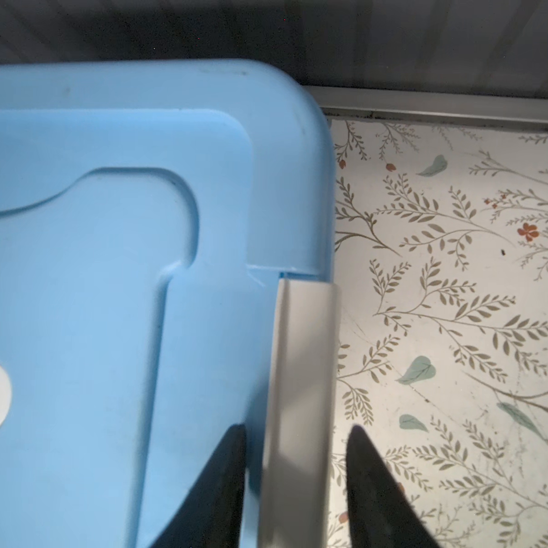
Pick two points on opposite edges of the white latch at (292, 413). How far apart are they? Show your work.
Physical size ≈ 1.9 cm
Endpoints: (267, 412), (333, 416)
Size in pixels = √((333 - 267)² + (416 - 412)²) = 66 px
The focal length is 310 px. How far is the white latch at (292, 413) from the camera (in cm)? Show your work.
Distance = focal length × physical size / size in pixels = 310 × 1.9 / 66 = 8.9 cm
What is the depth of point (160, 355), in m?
0.102
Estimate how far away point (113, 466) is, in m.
0.099
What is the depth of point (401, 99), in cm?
30.2
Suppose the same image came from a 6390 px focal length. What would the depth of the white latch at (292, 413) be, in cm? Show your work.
Distance = focal length × physical size / size in pixels = 6390 × 1.9 / 66 = 184.0 cm
